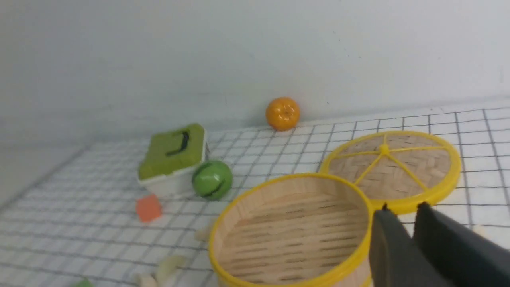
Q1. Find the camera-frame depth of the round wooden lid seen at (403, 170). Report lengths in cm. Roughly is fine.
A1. 57 centimetres

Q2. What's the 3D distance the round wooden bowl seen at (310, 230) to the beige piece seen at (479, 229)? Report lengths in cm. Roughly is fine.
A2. 22 centimetres

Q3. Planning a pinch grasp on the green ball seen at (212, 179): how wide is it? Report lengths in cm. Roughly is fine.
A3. 8 centimetres

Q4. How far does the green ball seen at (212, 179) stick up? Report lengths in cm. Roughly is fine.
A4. 7 centimetres

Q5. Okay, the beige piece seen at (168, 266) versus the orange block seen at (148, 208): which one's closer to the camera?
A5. the beige piece

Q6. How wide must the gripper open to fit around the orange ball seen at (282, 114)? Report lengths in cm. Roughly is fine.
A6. 8 centimetres

